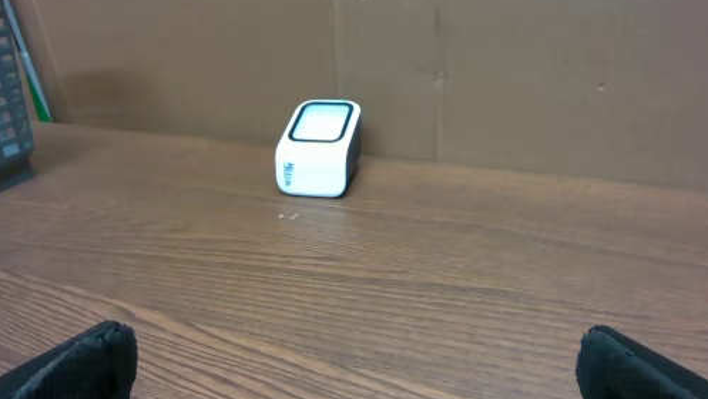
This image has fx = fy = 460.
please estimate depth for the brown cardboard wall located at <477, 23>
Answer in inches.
around 21.6 in
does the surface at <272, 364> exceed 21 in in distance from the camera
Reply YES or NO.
NO
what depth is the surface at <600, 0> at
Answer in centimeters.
around 49.0 cm
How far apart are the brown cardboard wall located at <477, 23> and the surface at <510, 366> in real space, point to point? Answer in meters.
around 0.401 m
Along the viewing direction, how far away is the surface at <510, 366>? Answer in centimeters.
around 32.5 cm
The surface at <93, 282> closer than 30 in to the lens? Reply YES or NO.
YES
